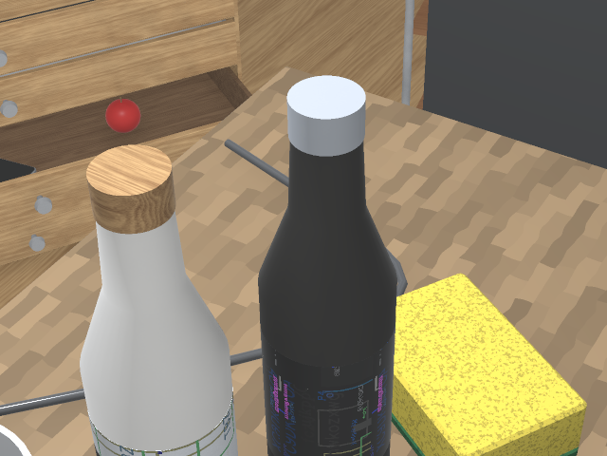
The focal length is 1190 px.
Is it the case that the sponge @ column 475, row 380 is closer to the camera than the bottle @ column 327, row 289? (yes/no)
no

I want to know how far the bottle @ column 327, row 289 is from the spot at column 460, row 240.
0.275 meters

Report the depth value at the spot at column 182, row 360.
0.453 meters

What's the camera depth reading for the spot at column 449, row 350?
0.616 meters

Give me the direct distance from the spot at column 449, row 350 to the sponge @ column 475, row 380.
0.024 meters

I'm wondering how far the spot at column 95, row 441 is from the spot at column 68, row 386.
0.169 meters

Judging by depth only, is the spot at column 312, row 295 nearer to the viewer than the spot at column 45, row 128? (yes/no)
yes

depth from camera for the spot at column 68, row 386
0.655 meters

